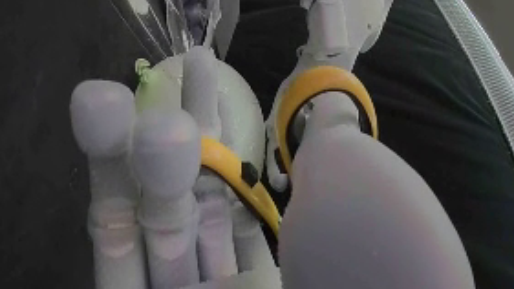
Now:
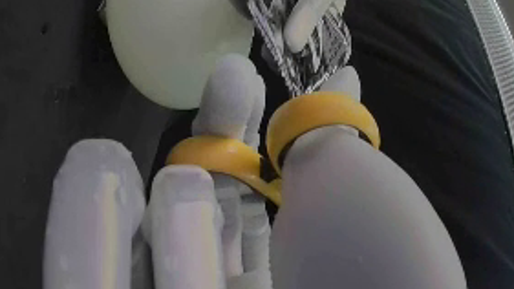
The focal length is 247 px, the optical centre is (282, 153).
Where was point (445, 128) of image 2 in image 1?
[451, 167]
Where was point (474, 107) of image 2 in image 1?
[476, 136]
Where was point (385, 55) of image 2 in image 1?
[384, 109]
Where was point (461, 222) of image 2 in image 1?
[478, 255]
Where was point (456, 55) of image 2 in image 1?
[452, 90]
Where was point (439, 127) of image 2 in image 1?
[445, 167]
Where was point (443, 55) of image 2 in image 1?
[439, 94]
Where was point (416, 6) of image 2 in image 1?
[407, 51]
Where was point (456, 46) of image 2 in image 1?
[450, 81]
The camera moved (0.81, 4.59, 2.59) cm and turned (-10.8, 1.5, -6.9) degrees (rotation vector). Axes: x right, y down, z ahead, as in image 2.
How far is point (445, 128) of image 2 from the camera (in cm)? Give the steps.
In image 1: (451, 167)
Lens distortion: too large to triangulate
Estimated depth ≈ 102.3 cm
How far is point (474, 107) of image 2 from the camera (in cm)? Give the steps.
In image 1: (476, 136)
Lens distortion: too large to triangulate
Estimated depth ≈ 113.0 cm
